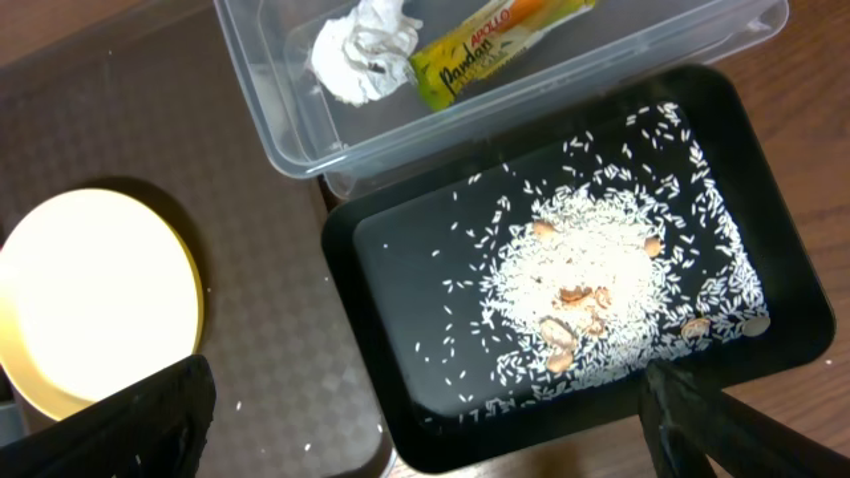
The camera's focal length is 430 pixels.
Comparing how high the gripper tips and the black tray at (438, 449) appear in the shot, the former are higher.
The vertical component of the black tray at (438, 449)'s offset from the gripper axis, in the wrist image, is 7 inches down.
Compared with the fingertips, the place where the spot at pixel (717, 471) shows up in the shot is lower.
